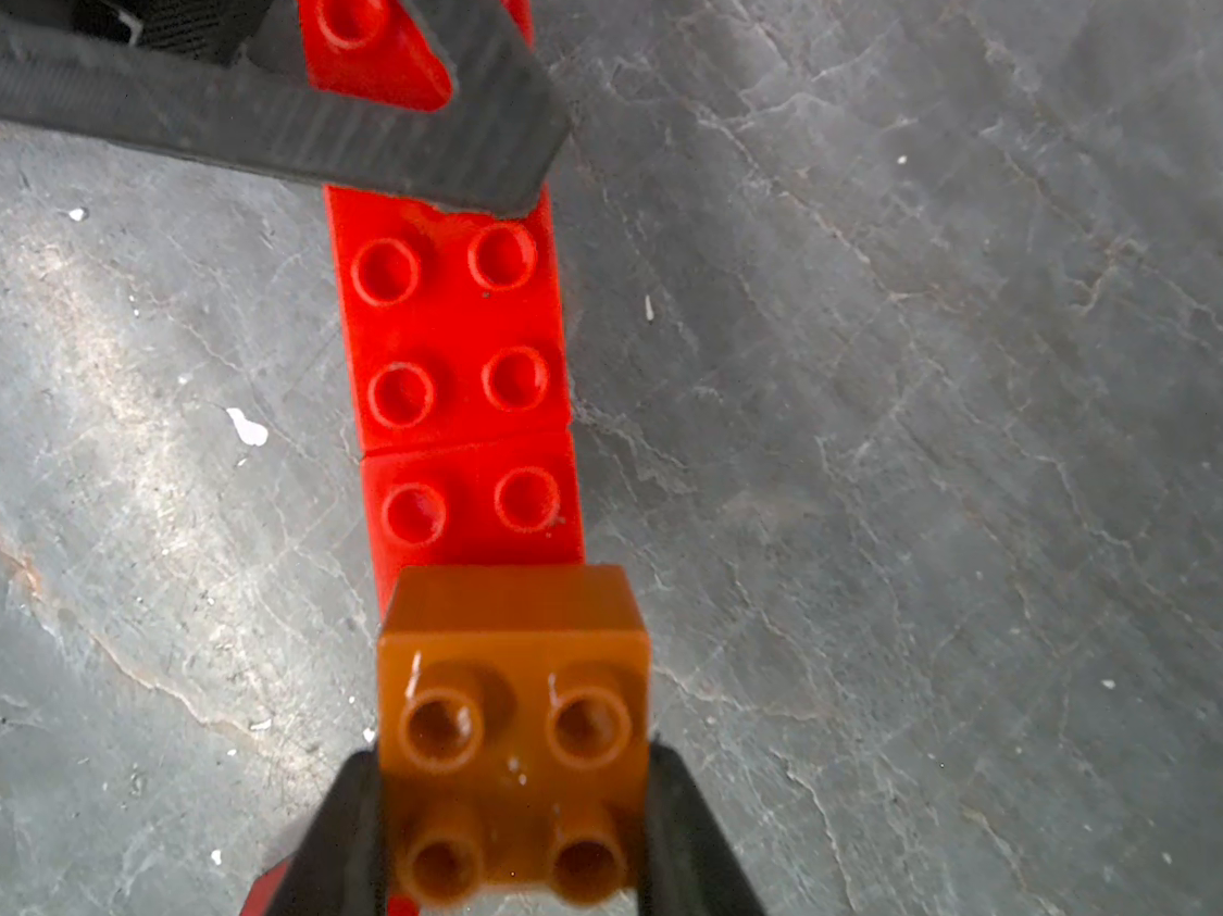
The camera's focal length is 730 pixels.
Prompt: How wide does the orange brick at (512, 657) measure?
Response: Probably around 3.1 cm.

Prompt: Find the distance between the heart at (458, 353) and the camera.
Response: 10.3 cm, roughly.

